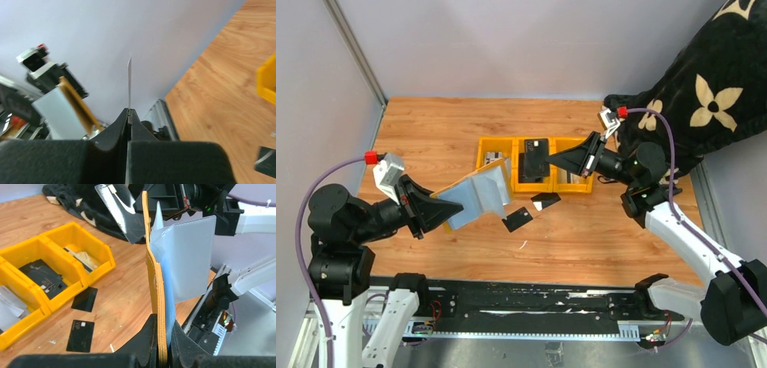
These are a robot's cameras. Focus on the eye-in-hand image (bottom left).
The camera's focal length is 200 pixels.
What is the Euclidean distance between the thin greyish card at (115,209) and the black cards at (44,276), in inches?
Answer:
Looks like 13.9 inches.
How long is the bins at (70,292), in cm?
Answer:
Around 18.3 centimeters long.
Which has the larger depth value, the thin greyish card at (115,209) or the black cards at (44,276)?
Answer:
The black cards, by depth.
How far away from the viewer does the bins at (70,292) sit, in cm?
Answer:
It's 50.7 centimeters away.
